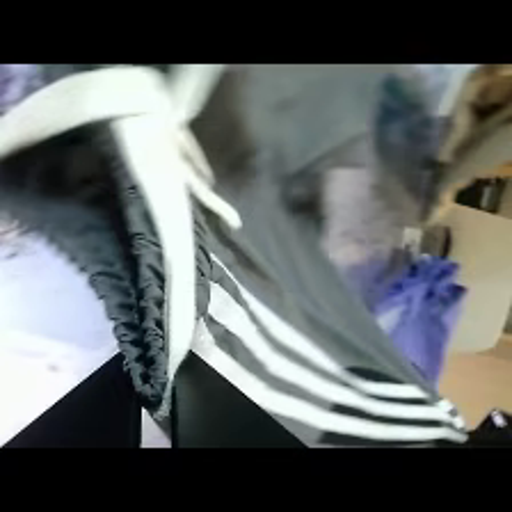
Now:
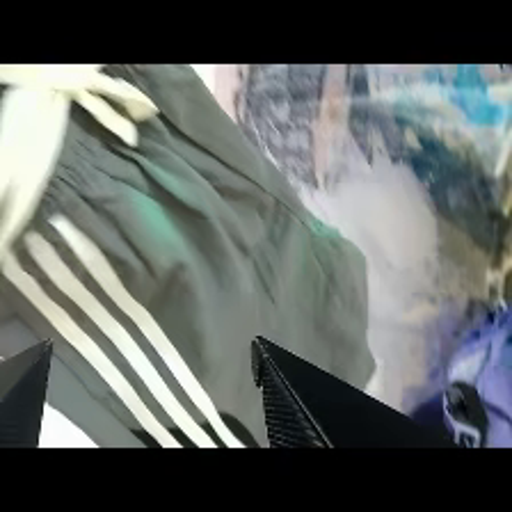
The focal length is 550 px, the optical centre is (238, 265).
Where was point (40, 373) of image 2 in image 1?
on the gripper
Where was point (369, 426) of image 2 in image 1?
on the gripper
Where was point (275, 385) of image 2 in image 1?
on the gripper
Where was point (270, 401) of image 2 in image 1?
on the gripper
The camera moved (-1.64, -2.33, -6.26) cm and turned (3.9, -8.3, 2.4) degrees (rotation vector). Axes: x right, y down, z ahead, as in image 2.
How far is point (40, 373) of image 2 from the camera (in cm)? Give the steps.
Match in image 1: it moves with the camera, so can't triangulate
Estimated depth: about 14.6 cm
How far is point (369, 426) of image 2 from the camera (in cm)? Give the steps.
Match in image 1: it moves with the camera, so can't triangulate
Estimated depth: about 10.8 cm
